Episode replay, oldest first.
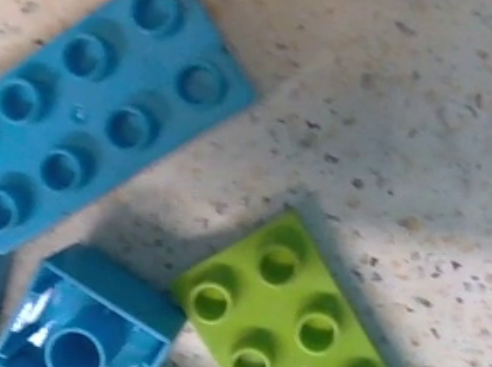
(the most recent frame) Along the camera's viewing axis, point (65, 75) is 130 mm out.
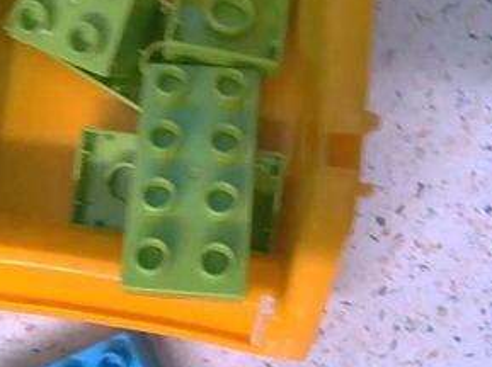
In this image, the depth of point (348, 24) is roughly 141 mm.
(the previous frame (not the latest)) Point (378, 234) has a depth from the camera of 147 mm.
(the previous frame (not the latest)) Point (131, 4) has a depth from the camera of 126 mm.
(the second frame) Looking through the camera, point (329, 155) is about 140 mm away.
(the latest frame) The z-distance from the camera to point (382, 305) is 215 mm.
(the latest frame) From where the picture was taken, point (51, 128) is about 218 mm away.
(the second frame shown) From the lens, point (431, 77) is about 216 mm away.
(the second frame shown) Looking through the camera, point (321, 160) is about 140 mm away.
